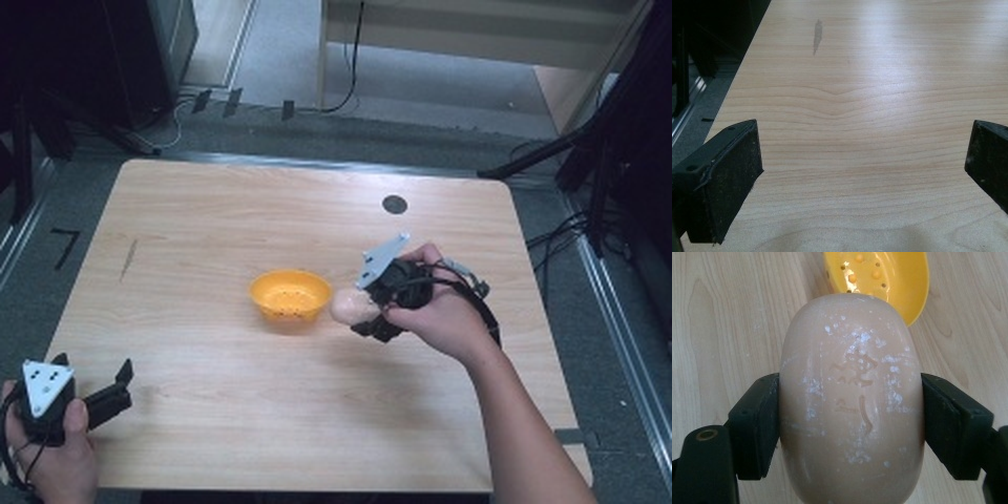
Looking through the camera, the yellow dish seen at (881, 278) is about 19 centimeters away.
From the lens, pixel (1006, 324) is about 23 centimeters away.
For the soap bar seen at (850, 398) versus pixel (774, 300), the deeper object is pixel (774, 300).
